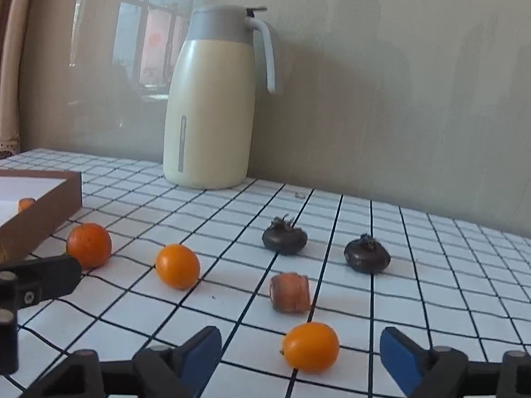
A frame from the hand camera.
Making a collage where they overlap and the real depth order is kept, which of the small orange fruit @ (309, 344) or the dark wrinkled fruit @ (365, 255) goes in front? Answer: the small orange fruit
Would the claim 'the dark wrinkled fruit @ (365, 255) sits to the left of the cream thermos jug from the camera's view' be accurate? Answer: no
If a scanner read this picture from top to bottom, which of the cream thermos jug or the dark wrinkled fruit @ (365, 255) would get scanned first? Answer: the cream thermos jug
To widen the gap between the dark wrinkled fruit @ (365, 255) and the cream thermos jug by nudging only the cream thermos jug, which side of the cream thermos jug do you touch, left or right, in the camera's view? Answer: right
